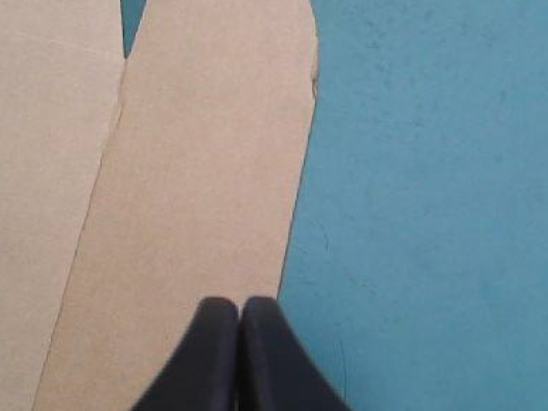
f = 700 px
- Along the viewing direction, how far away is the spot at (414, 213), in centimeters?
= 33.8
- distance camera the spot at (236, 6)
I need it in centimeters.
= 35.8
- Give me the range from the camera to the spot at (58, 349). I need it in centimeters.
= 32.2
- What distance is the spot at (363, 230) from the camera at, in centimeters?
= 33.6
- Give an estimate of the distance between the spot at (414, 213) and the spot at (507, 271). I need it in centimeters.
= 4.9
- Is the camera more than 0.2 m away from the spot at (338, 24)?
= Yes
